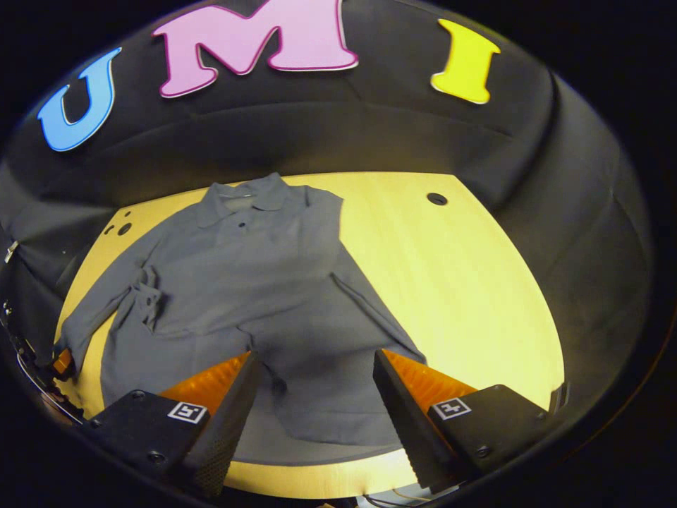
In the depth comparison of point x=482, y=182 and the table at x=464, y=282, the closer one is the table at x=464, y=282.
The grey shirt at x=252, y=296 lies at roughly 30.6cm from the camera.
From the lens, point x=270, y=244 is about 38.4cm away.
